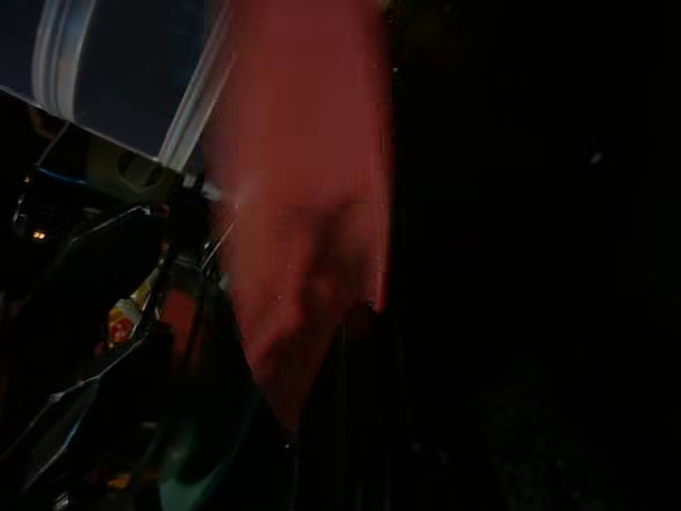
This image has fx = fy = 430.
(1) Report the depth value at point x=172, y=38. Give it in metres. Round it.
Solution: 0.36m
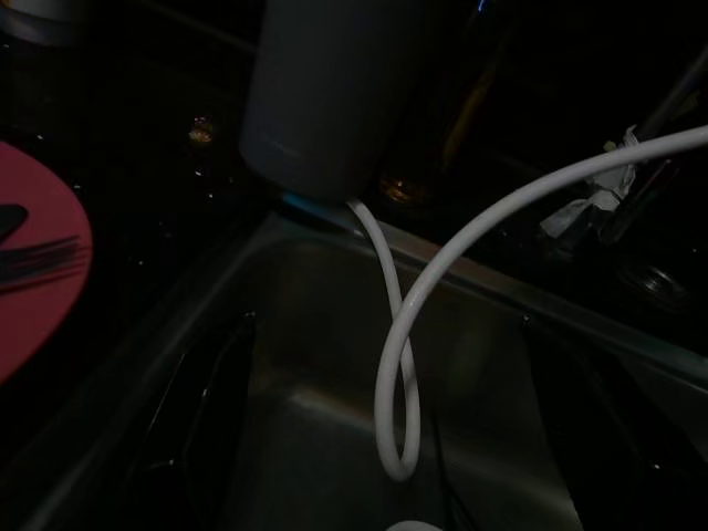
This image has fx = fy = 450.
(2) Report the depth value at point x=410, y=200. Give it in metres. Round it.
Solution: 0.40m
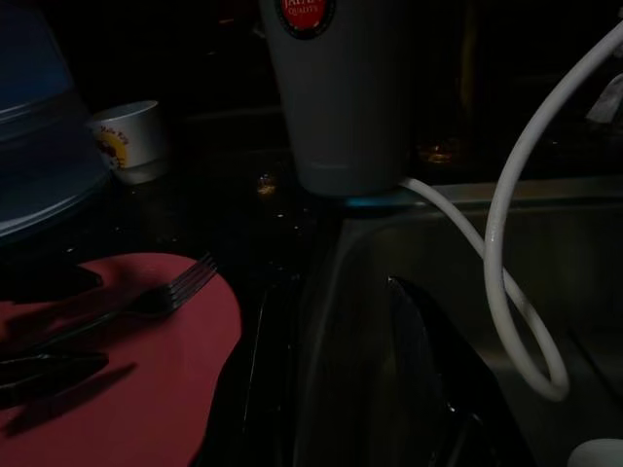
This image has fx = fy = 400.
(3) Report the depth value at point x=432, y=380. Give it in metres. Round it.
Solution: 0.07m
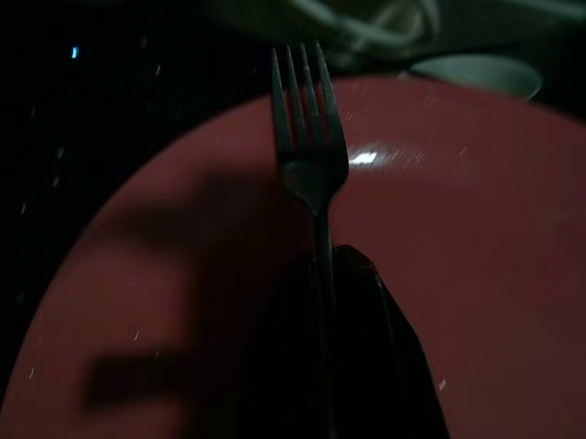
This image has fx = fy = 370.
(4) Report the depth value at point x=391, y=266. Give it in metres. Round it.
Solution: 0.12m
